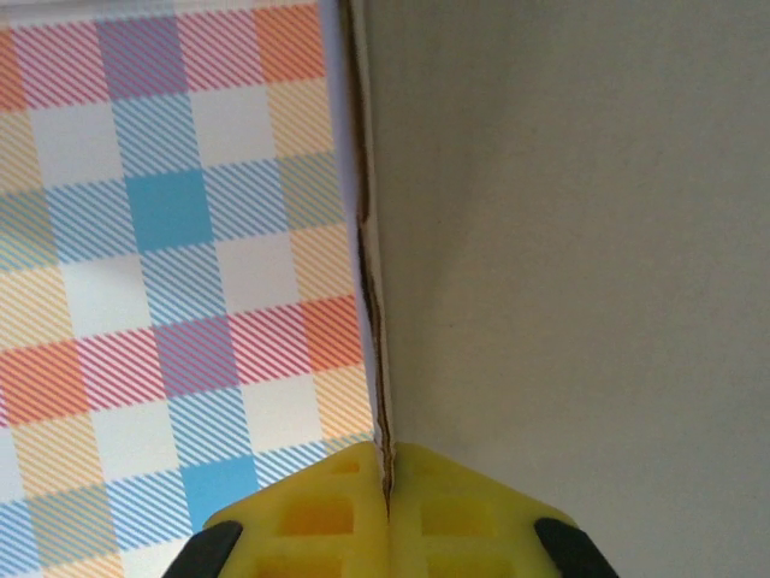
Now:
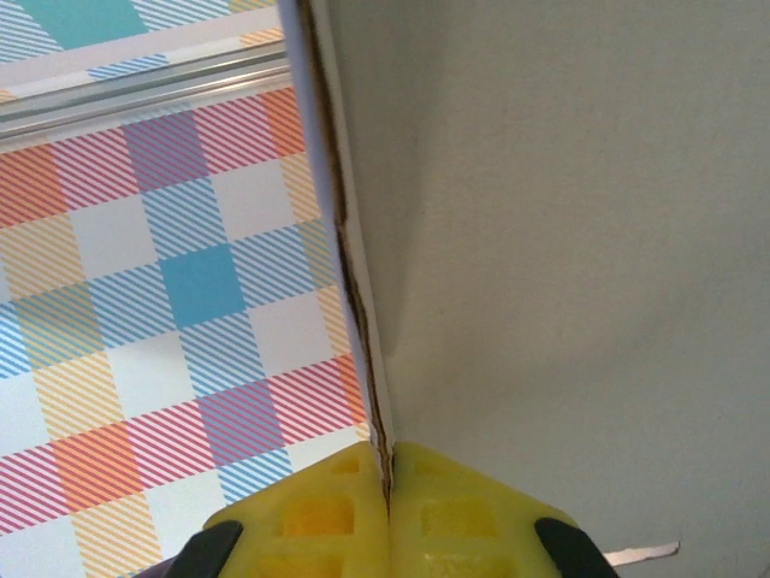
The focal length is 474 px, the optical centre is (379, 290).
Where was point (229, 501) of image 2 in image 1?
[176, 433]
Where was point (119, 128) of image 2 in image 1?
[92, 23]
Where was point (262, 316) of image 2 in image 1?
[230, 250]
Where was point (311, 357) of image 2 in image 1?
[275, 298]
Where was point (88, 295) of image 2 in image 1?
[45, 204]
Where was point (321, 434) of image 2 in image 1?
[278, 377]
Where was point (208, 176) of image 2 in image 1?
[187, 93]
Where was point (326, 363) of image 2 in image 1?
[291, 307]
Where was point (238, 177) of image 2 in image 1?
[220, 99]
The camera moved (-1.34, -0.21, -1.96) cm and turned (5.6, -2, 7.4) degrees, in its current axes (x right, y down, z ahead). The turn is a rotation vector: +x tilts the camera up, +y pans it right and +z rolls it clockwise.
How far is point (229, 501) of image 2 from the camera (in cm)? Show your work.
Match in image 1: (176, 433)
Lens distortion: small
Corrected for the turn = (176, 433) rotated by (-5.6, 2, -7.4) degrees = (212, 508)
Shift in x = 212 - 229 = -17 px
Pixels from centre = 212 - 379 = -167 px
Depth = (focal length * move right - pixels from centre * move ahead) / shift = (474 * (-1.34) - (-167) * (-1.96)) / (-17) = (-635.16 - 327.32) / (-17) = -962.48 / (-17) = 56.6 cm
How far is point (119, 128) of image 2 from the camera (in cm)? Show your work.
Match in image 1: (92, 23)
Lens distortion: small
Corrected for the turn = (92, 23) rotated by (-5.6, 2, -7.4) degrees = (99, 120)
Shift in x = 99 - 119 = -20 px
Pixels from centre = 99 - 379 = -280 px
Depth = (focal length * move right - pixels from centre * move ahead) / shift = (474 * (-1.34) - (-280) * (-1.96)) / (-20) = (-635.16 - 548.8) / (-20) = -1183.96 / (-20) = 59.2 cm
